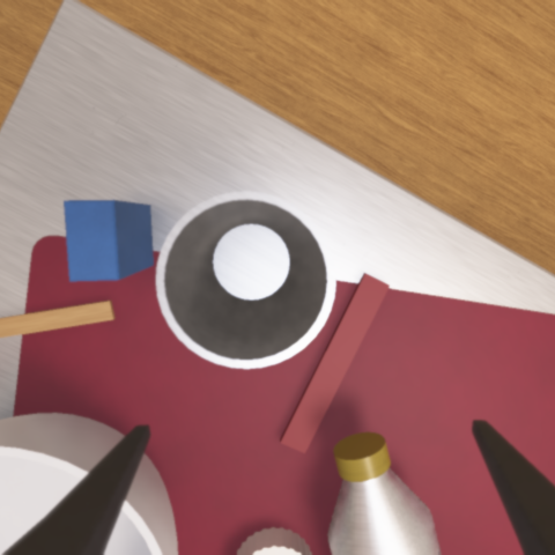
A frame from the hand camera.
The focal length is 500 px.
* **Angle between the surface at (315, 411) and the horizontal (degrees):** 0 deg
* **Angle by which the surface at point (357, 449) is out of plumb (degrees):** 0 deg
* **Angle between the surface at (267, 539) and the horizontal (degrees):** 90 deg
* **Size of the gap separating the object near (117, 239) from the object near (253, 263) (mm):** 23 mm
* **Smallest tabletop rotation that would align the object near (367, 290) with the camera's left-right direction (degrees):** 64 deg
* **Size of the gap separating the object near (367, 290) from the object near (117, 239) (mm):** 112 mm
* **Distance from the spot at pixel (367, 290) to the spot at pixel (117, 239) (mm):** 144 mm
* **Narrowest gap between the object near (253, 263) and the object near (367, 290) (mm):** 38 mm
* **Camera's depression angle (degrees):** 83 deg
